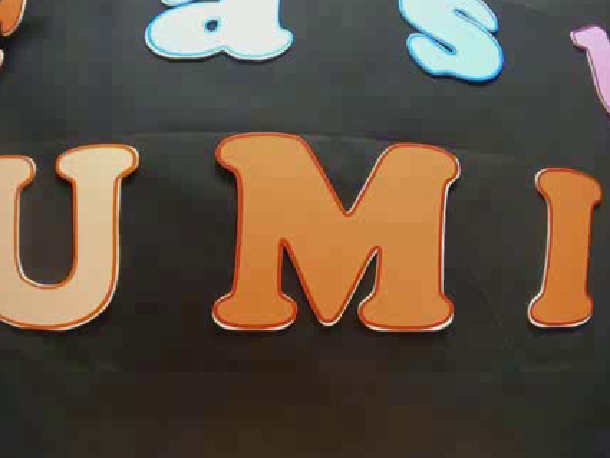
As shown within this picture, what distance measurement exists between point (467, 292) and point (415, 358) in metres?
0.146

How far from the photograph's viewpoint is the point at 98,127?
65.9 cm

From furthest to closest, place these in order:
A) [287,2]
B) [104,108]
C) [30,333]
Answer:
[287,2] → [104,108] → [30,333]

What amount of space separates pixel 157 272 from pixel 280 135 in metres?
0.299

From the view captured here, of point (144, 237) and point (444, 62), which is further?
point (444, 62)

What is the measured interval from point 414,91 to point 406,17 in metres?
0.184

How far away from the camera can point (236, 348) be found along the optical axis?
2.097 feet

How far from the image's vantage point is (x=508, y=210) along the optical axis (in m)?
0.741

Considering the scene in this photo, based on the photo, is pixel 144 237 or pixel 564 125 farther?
pixel 564 125

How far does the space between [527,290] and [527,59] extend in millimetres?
521

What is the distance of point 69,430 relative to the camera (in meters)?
0.579

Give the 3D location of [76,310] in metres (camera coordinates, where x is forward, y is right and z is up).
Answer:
(0.601, -0.332, -0.128)

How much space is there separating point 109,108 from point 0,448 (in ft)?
2.189

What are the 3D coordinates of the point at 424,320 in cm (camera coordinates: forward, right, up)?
(68.0, 18.7, -15.3)

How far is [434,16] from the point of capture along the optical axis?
2.550ft

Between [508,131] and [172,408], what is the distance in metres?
0.780

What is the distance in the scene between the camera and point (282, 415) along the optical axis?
2.096 ft

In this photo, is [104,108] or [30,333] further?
[104,108]

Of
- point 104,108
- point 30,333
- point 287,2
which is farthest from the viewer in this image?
point 287,2

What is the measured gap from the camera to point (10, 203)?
24.16 inches

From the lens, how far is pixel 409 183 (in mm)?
711

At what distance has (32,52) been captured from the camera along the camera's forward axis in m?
0.671

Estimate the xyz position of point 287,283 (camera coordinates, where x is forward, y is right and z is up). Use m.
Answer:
(0.662, -0.024, -0.089)
